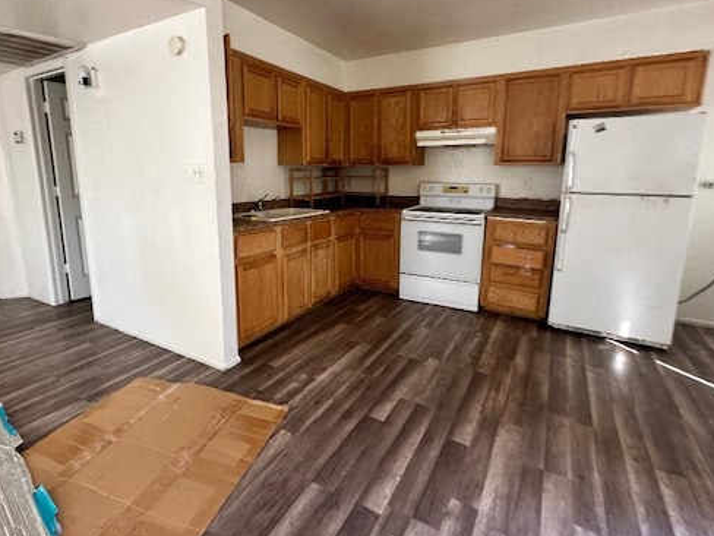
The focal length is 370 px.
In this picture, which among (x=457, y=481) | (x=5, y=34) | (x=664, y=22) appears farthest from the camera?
(x=664, y=22)

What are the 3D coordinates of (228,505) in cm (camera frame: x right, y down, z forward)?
(-55, 98, 161)

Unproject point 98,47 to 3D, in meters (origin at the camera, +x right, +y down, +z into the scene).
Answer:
(-1.97, -1.68, 2.54)

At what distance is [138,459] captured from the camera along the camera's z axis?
1829 mm

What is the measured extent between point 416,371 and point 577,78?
113 inches

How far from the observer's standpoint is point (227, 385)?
2.43 meters

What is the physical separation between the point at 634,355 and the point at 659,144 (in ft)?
5.17

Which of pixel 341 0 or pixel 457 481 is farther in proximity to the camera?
pixel 341 0

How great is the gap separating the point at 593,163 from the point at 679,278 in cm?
104

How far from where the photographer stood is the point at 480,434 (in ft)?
6.85

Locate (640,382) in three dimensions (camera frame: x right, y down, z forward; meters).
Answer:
(1.84, 0.73, 2.63)

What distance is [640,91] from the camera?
3.06 m

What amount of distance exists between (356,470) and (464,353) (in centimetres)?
143

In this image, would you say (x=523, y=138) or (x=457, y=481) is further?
(x=523, y=138)

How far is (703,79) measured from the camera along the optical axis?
2.89 meters

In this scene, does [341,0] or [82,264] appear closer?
[341,0]

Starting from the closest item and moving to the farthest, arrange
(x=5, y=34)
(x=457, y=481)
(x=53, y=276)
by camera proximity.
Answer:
(x=457, y=481), (x=5, y=34), (x=53, y=276)

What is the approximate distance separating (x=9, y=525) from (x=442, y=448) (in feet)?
6.06

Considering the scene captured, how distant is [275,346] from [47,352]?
5.76ft

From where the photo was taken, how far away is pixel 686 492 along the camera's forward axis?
70.4 inches

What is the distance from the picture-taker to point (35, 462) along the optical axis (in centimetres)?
177

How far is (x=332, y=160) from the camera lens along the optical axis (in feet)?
13.2

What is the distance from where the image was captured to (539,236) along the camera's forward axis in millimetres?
3366
